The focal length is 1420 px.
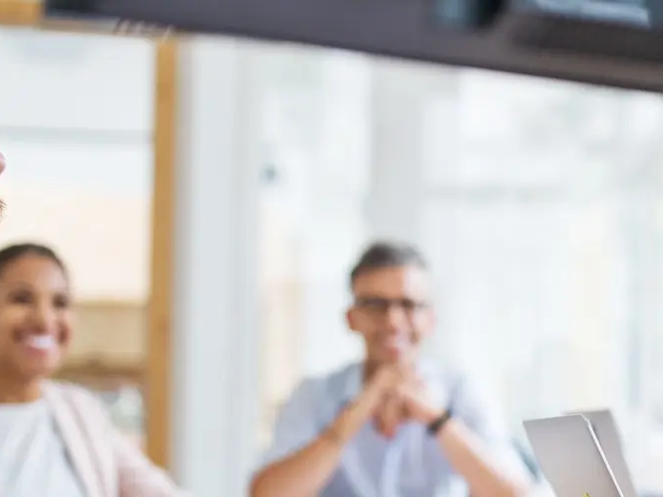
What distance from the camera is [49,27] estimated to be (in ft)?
12.1

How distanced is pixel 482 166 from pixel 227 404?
1.52 metres

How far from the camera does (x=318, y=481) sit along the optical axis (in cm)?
326

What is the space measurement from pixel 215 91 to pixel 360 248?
804 mm

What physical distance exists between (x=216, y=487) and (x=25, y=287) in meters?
1.59

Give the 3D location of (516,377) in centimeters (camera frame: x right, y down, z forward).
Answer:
(70, 49, 535)

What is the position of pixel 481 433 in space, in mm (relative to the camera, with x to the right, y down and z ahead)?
(352, 436, 3316)

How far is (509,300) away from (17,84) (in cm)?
206

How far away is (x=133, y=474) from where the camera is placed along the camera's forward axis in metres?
2.34

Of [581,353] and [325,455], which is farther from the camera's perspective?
[581,353]

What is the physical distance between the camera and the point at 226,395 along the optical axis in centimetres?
412

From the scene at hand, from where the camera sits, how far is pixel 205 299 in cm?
413

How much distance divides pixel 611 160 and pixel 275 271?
5.78 ft

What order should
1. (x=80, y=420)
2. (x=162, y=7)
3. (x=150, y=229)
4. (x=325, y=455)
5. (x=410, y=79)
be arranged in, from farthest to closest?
(x=410, y=79)
(x=150, y=229)
(x=325, y=455)
(x=80, y=420)
(x=162, y=7)

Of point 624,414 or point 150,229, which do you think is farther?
point 624,414

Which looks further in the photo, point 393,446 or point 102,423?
point 393,446

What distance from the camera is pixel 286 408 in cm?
346

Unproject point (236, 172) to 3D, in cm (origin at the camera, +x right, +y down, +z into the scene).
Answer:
(-27, -22, 419)

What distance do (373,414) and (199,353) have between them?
91 centimetres

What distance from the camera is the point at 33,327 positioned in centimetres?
262

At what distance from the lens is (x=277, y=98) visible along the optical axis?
453 centimetres

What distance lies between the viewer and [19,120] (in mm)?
4055

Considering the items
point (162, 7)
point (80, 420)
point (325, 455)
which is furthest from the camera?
point (325, 455)
